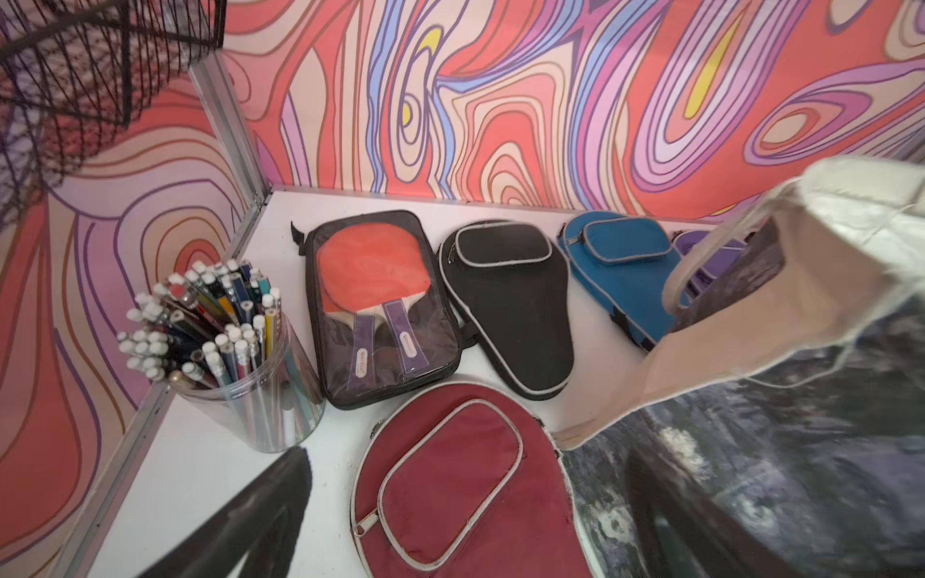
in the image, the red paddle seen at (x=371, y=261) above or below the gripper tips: Above
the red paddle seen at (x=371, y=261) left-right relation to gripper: Left
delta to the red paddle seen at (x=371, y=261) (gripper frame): Left 13 cm / down 9 cm / forward 37 cm
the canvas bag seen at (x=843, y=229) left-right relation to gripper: Right
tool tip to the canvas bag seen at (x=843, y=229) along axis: 10 cm
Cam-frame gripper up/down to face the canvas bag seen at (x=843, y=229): Up
